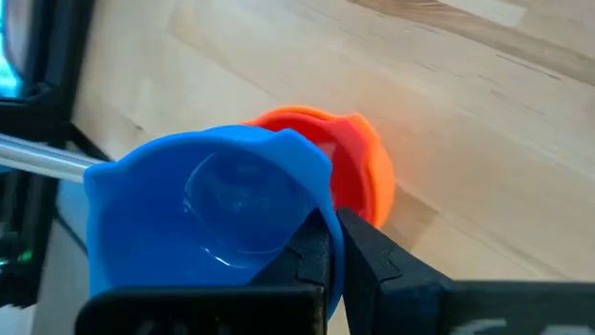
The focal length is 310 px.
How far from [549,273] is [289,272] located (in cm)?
15.1

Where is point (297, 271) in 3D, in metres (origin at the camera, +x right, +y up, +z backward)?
(0.000, -0.021, -0.063)

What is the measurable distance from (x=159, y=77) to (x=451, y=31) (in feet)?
0.741

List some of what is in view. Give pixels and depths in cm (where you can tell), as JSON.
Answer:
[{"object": "blue cup", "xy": [217, 219], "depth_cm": 12.9}, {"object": "orange cup", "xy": [375, 176]}, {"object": "red cup", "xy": [321, 138], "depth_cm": 13.8}]

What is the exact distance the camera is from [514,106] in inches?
5.70

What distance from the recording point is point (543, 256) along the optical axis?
5.71 inches

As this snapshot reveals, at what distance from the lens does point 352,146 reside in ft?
0.428

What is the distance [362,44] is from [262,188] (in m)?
0.109

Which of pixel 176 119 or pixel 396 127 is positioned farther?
pixel 176 119

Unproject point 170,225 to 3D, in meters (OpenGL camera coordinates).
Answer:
(-0.050, -0.023, -0.123)

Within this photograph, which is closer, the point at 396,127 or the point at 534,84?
the point at 534,84

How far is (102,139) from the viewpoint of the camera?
1.041ft

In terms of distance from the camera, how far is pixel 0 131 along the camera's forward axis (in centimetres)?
29.9

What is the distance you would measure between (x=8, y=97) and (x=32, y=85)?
35 millimetres

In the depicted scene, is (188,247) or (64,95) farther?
(64,95)

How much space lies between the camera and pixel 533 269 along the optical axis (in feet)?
0.484

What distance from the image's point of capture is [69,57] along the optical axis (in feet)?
1.017

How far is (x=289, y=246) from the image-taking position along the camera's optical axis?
75 mm
